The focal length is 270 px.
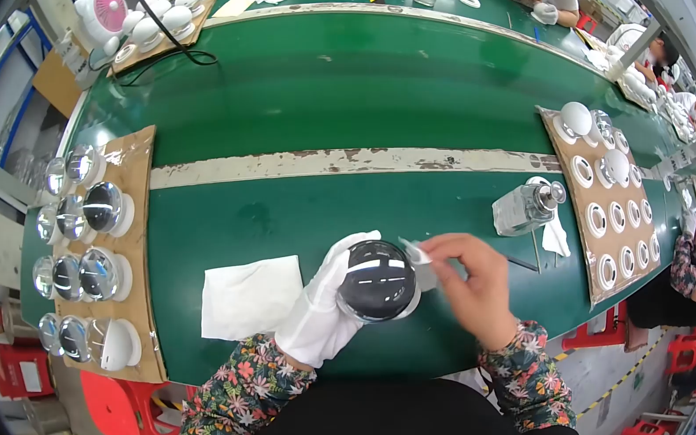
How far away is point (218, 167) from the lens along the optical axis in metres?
0.376

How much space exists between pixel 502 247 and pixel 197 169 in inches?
19.54

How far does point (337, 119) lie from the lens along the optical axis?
1.205 meters

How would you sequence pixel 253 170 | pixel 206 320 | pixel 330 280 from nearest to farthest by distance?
pixel 330 280, pixel 206 320, pixel 253 170

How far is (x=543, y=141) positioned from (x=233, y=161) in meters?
0.631

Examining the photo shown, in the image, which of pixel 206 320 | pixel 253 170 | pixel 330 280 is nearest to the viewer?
pixel 330 280

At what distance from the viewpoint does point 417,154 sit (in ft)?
1.327

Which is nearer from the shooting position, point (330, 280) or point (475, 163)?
point (330, 280)

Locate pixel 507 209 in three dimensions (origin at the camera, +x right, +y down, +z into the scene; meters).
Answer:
(0.227, -0.010, 0.341)

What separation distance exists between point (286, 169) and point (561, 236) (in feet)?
1.595

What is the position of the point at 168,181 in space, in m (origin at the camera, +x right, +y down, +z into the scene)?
(-0.295, -0.055, 0.369)

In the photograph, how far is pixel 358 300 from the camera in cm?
22.9

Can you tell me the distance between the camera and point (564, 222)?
0.387 metres

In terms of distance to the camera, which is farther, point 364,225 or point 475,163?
point 475,163

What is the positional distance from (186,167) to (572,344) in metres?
1.814

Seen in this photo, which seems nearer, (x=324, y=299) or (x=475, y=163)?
(x=324, y=299)

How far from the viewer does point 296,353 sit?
0.231m

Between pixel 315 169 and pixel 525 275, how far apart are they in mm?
371

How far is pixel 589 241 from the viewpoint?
369 mm

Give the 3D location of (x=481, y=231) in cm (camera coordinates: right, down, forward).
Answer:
(20.5, 2.3, 38.0)

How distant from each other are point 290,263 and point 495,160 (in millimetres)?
371

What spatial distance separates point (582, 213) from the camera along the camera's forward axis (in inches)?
15.13

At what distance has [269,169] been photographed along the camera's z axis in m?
0.383
